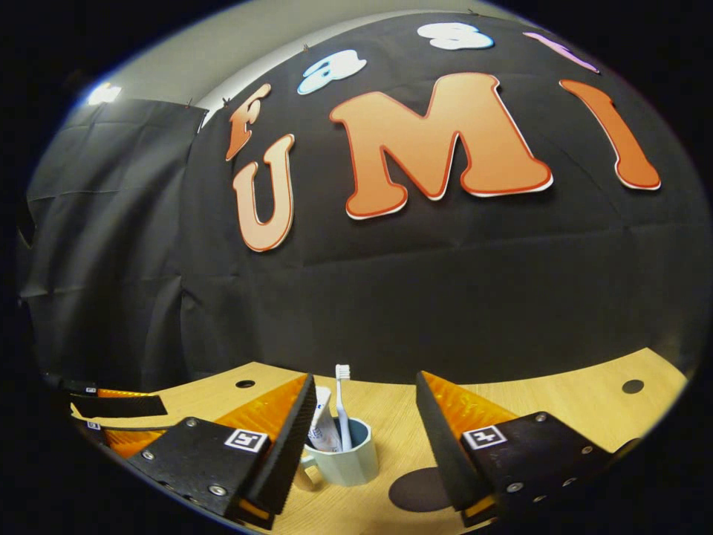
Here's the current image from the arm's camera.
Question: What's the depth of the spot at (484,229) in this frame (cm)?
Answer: 31.7 centimeters.

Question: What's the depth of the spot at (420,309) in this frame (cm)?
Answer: 39.1 centimeters.

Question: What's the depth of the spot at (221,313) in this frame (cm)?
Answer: 68.4 centimeters.

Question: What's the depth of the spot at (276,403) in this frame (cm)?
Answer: 10.3 centimeters.

